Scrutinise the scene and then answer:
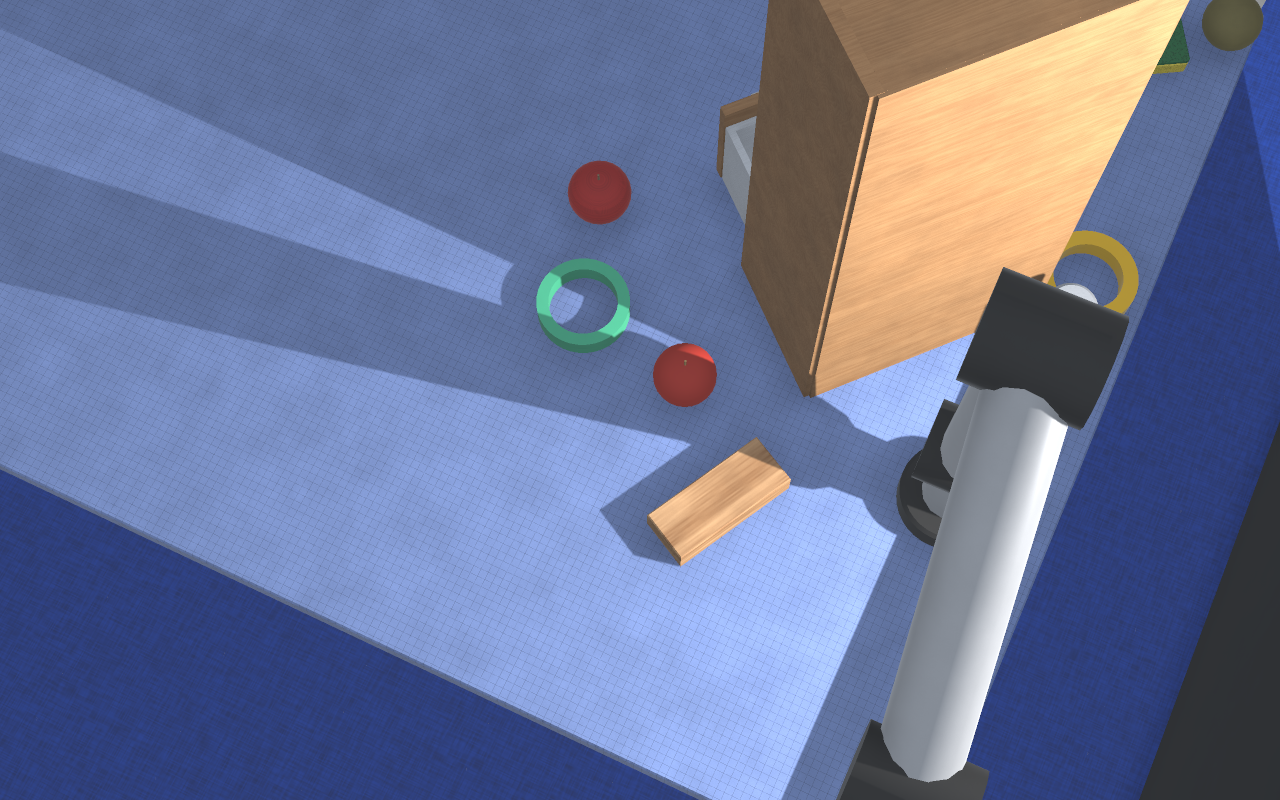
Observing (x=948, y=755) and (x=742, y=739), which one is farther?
(x=742, y=739)

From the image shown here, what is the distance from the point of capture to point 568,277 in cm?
200.6

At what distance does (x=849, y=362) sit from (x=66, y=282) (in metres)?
0.87

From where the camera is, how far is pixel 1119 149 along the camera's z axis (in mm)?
2066

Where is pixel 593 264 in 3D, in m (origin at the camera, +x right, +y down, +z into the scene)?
(-0.051, -0.148, 1.997)

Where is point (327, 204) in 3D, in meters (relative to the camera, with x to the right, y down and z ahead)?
(-0.351, -0.220, 2.052)

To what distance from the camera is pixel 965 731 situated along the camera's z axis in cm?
127.4

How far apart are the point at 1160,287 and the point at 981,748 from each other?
815 millimetres

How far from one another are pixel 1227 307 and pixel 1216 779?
0.95 meters

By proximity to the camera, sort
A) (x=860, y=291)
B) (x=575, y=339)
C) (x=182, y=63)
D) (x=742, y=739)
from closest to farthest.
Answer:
(x=860, y=291) → (x=742, y=739) → (x=575, y=339) → (x=182, y=63)

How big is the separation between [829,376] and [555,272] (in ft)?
1.05

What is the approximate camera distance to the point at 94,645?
2.77 meters

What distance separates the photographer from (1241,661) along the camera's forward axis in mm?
2404

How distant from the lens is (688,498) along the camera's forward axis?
6.219 ft

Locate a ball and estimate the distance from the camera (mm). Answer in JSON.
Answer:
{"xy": [1232, 23], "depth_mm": 2052}

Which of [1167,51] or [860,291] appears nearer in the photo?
[860,291]

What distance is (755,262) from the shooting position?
1944 millimetres

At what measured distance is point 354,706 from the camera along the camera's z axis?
8.974ft
